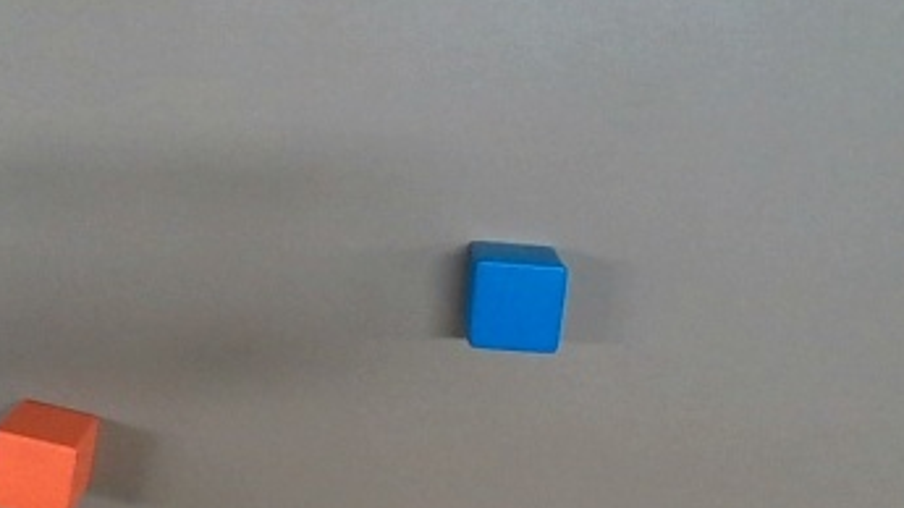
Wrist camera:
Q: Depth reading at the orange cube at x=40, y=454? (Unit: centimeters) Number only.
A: 57.1
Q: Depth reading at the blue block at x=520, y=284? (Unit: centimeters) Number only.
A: 54.0
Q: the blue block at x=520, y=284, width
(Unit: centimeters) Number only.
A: 5.0
